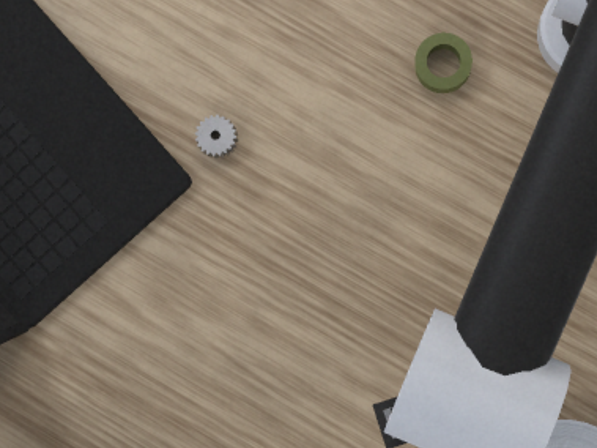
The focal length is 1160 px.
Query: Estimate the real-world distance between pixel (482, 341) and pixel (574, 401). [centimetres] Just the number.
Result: 54.5
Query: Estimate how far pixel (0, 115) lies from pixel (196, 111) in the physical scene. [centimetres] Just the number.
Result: 18.7
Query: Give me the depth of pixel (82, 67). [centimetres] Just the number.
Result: 113.1
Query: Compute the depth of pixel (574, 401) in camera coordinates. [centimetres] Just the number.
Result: 106.9
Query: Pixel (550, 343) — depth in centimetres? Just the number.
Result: 56.5
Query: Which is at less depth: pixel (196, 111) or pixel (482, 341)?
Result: pixel (482, 341)
